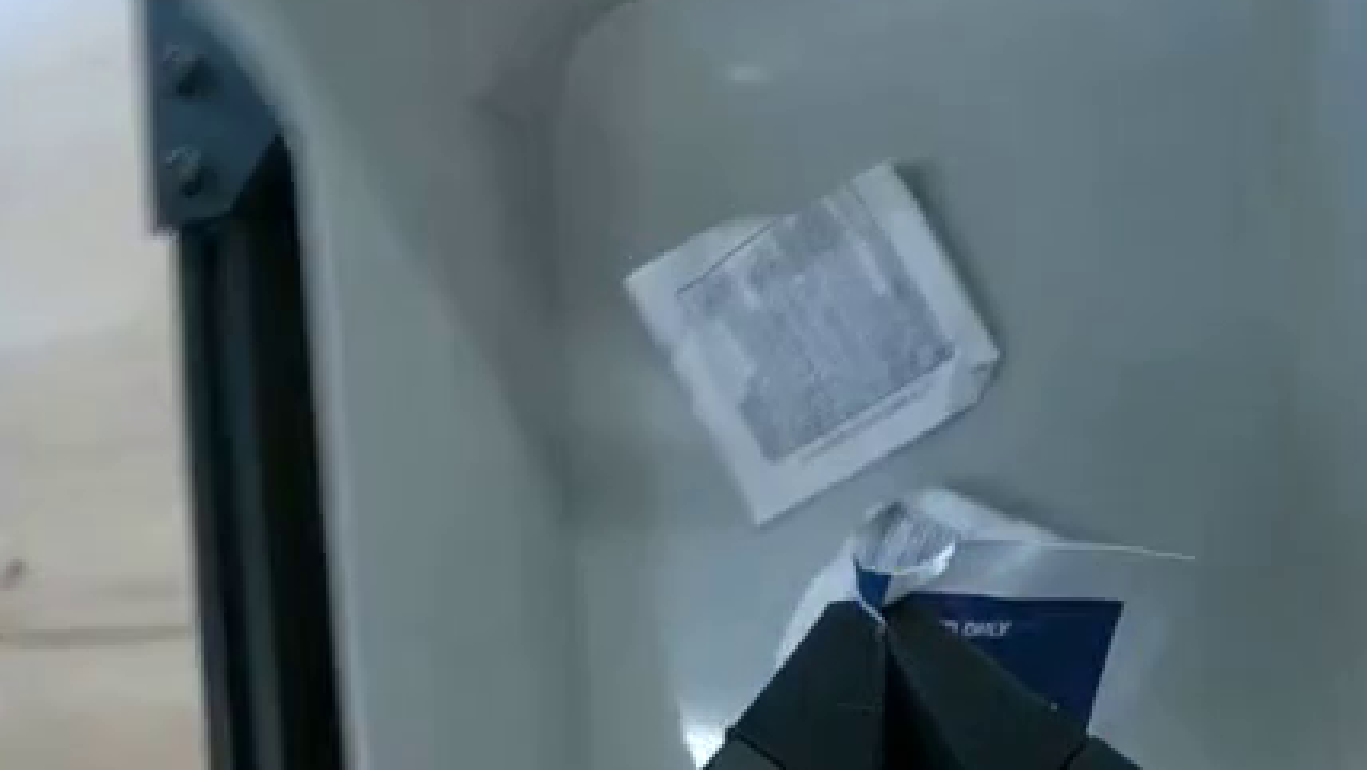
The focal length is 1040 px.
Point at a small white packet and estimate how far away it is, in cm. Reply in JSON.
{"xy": [809, 317], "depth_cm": 17.6}
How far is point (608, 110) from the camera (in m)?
0.189
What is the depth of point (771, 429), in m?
0.179
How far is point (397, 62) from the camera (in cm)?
15.6
